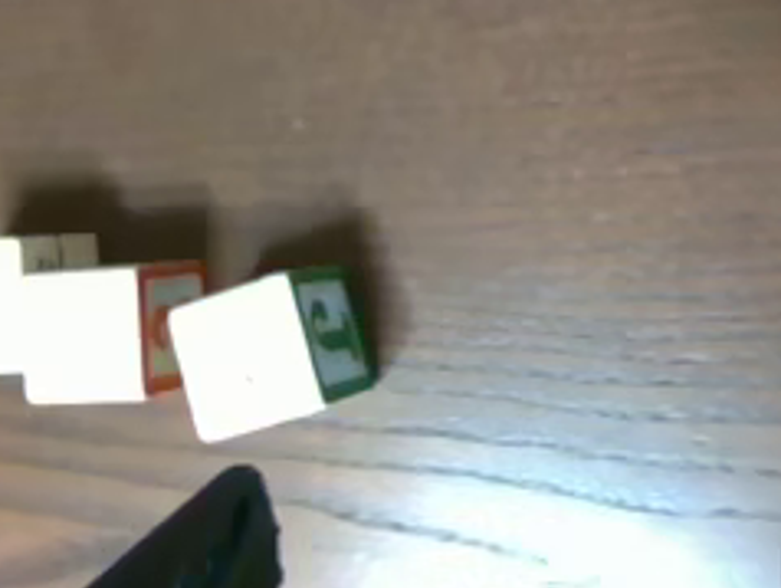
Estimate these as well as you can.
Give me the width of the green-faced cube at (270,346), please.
40 mm
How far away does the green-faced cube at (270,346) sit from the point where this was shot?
225 mm
